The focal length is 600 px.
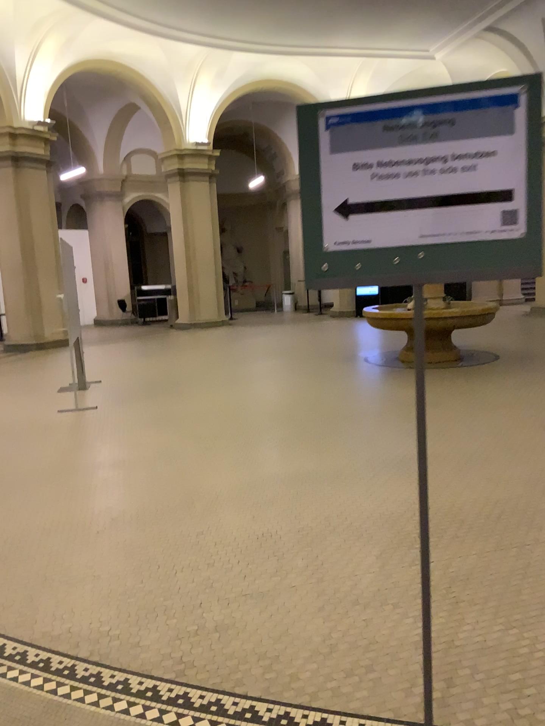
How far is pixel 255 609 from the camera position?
2625 millimetres

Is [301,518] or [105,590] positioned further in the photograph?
[301,518]

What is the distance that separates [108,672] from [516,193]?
214 cm

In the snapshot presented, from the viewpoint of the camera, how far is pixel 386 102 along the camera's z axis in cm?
128

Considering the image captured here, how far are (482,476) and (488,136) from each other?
3.23m

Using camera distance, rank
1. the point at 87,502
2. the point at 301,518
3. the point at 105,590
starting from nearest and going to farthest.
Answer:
1. the point at 105,590
2. the point at 301,518
3. the point at 87,502

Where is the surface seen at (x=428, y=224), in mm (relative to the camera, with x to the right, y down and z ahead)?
(338, -282, 1299)

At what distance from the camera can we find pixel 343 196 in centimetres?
133

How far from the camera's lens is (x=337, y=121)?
1311 mm

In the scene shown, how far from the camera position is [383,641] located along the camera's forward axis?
2.36 metres

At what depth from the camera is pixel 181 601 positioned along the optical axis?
8.95 feet

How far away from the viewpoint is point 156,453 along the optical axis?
16.2ft

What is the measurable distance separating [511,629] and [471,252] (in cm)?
179

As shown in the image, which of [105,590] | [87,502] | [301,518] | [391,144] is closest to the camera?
[391,144]

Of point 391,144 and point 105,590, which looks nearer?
point 391,144

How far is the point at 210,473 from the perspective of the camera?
444 centimetres

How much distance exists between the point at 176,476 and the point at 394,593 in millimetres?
2134

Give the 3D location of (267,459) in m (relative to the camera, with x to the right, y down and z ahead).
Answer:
(-0.03, 0.81, 4.69)

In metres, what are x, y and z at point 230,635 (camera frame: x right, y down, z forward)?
(-0.17, 1.14, 2.45)

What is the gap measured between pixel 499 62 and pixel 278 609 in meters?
2.21

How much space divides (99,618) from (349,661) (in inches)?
43.2

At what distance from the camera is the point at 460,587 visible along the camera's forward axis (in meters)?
2.70

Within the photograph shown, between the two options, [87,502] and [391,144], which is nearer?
[391,144]
